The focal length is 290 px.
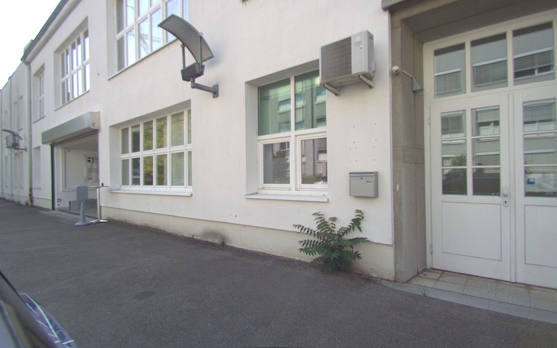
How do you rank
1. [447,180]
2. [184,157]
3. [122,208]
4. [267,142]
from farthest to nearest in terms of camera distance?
[122,208], [184,157], [267,142], [447,180]

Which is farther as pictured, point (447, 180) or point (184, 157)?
point (184, 157)

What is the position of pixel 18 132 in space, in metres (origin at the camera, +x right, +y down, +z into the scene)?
(-16.76, -2.57, 18.99)

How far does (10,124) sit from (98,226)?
18.9 m

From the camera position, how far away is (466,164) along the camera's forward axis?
12.9 feet

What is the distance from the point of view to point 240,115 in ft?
18.0

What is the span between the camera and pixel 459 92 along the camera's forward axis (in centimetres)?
396

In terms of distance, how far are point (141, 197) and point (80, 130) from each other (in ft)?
15.3

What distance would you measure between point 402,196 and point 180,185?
607 centimetres

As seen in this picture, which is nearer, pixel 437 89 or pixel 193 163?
pixel 437 89

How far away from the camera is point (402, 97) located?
12.0ft

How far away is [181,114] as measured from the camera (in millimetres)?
7960

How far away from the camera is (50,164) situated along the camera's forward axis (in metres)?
14.4

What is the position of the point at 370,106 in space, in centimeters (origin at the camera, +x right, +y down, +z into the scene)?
(128, -86, 386)

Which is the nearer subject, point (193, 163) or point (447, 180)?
point (447, 180)

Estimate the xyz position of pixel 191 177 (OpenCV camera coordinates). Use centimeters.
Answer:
(-186, 10, 652)

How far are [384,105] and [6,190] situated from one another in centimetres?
2874

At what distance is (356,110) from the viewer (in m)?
3.98

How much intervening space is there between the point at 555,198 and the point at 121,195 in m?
9.81

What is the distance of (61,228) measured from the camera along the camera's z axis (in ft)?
27.3

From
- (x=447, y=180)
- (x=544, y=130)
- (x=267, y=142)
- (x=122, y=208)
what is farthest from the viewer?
(x=122, y=208)

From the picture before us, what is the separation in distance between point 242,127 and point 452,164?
137 inches

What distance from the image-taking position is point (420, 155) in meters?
3.99
